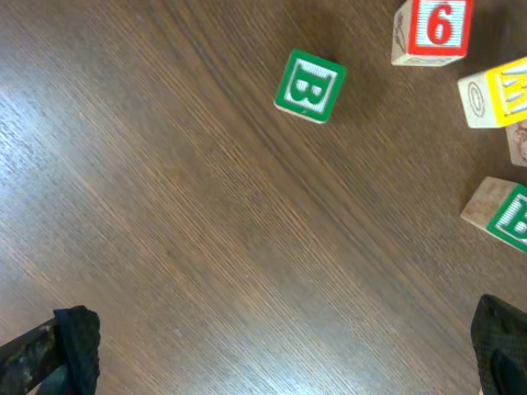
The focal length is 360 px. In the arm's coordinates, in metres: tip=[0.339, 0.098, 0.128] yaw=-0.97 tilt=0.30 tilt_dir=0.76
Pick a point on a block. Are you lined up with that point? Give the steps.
Block: pixel (314, 76)
Where the gripper would land: (283, 216)
Gap right in the picture ≈ 0.016 m
Gap up in the picture ≈ 0.081 m
Picture right, in the arm's axes = (cos(yaw), sin(yaw)) = (cos(-0.97), sin(-0.97)) = (0.565, -0.825)
Picture up, in the arm's axes = (-sin(yaw), cos(yaw)) = (0.825, 0.565)
Move = gap right × picture right + gap up × picture up = 0.016 × (0.565, -0.825) + 0.081 × (0.825, 0.565) = (0.076, 0.033) m
Target = tip + move = (0.339, 0.098) + (0.076, 0.033) = (0.415, 0.131) m
Length of the move = √(0.076² + 0.033²) = 0.083 m
Lined up (within 0.02 m)? 0.083 ≥ 0.02, so no
